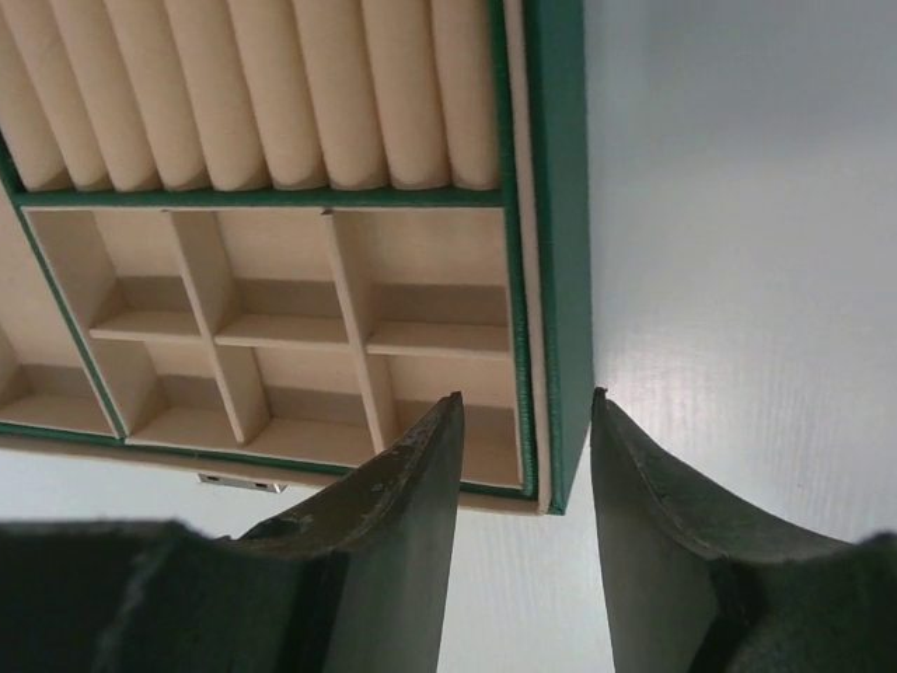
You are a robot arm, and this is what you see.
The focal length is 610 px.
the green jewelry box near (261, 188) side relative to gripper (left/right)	Left.
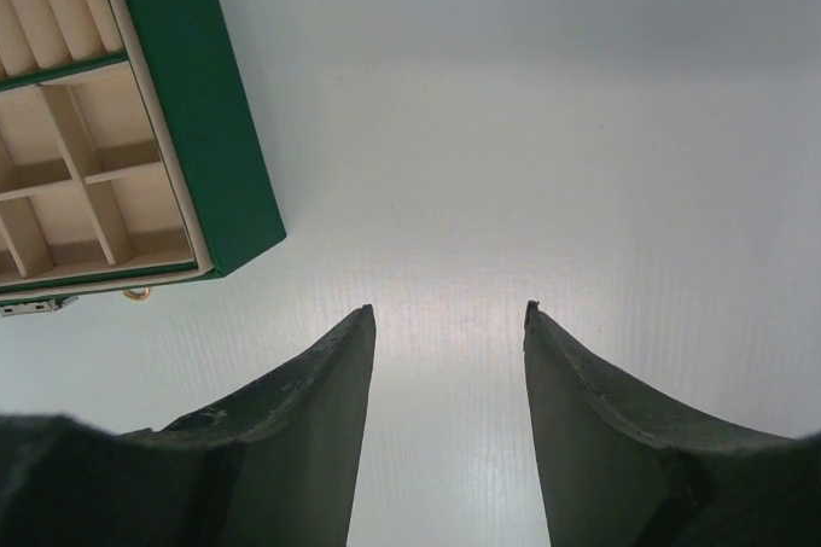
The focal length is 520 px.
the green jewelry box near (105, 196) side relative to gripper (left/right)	Left.
